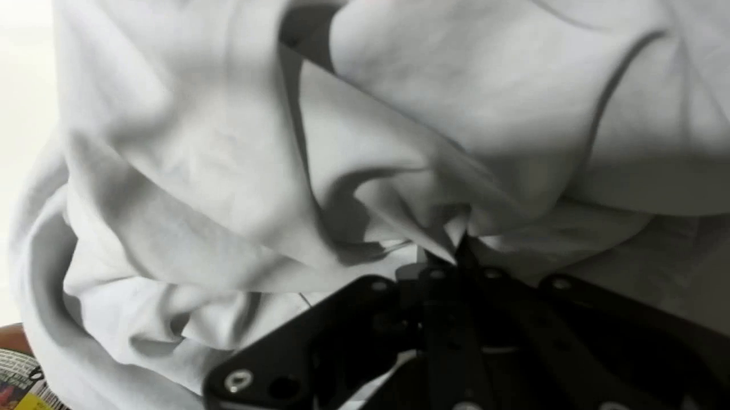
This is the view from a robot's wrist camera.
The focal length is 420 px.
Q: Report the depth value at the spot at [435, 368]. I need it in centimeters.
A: 8.3
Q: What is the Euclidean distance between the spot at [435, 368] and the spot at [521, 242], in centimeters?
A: 6.8
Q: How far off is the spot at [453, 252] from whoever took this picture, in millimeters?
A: 135
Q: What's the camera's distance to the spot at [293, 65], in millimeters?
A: 120
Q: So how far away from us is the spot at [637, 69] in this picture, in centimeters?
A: 11.7
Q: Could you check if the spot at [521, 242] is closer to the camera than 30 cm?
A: Yes.
